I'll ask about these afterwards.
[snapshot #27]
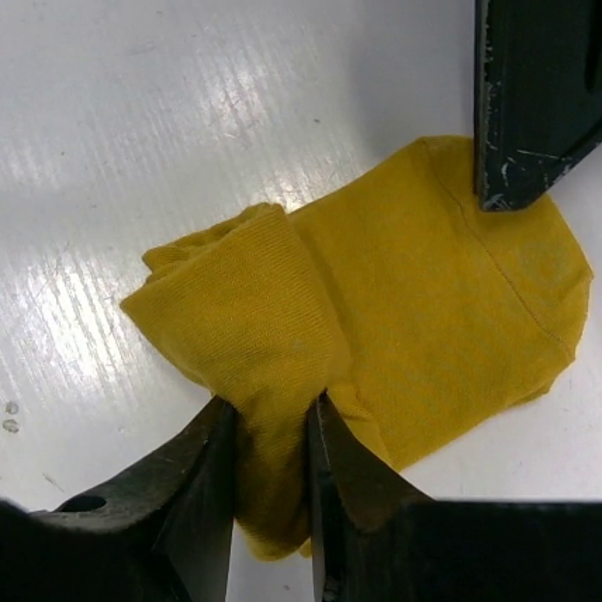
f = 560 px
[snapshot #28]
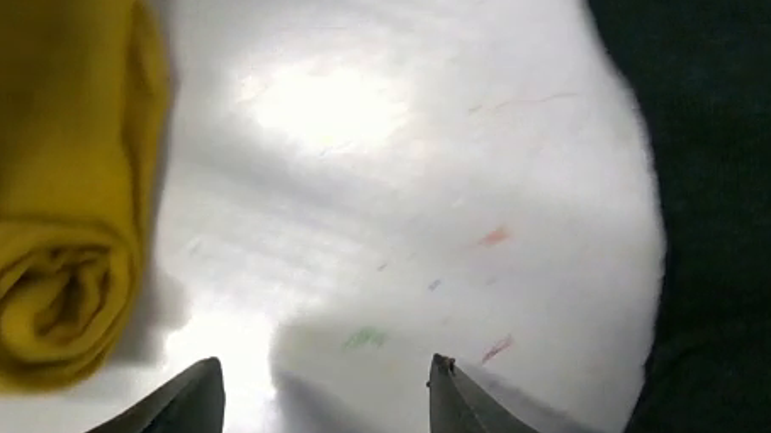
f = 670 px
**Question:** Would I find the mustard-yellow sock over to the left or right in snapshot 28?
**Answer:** Left.

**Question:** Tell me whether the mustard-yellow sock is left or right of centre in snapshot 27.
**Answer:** Right.

